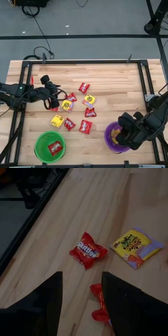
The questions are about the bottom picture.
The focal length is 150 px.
**gripper to the red packet seen at (100, 315) move?? left right up down fwd back**
right 1.6 in, down 5.2 in and forward 4.3 in

